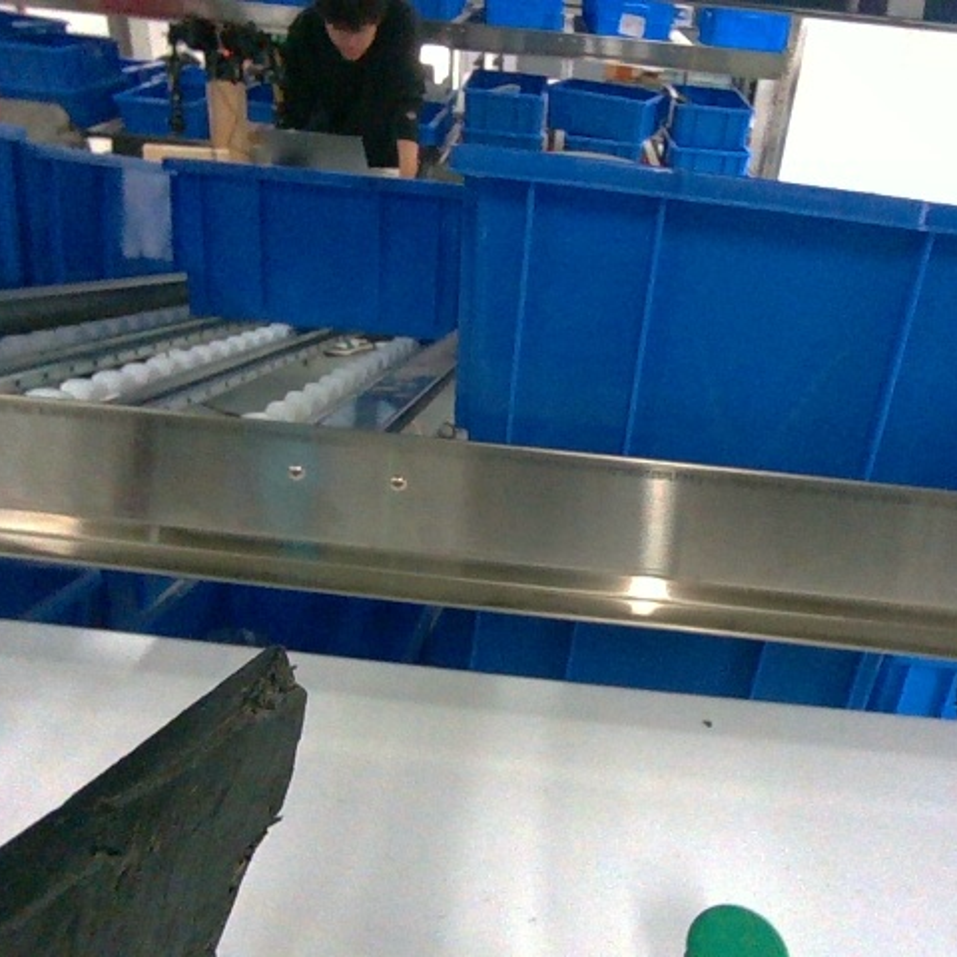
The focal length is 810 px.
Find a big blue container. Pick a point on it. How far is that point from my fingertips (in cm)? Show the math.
Where the fingertips would meet: pixel (630, 678), depth ≈ 10.1 cm
Big blue container: pixel (300, 248), depth ≈ 88.0 cm
Forward = object depth - fingertip depth = 88.0 - 10.1 = 77.9 cm
Right of the fingertips ≈ -29.1 cm
Down from the fingertips ≈ -29.4 cm
Total distance = √(forward² + right² + down²) = √(77.9² + (-29.1)² + (-29.4)²) = 88.2 cm
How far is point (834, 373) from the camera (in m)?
0.427
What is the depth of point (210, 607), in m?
1.065
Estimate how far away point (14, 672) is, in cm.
49.4
